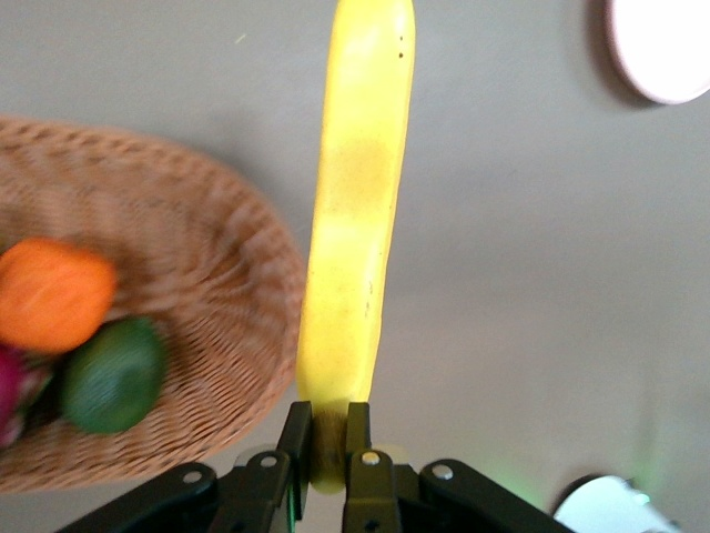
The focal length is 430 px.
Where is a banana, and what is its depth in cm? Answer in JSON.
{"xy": [371, 58], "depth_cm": 14.0}
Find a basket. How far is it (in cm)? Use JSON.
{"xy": [205, 258], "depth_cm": 34.0}
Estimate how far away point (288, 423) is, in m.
0.142
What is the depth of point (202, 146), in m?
0.339
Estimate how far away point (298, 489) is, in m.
0.128
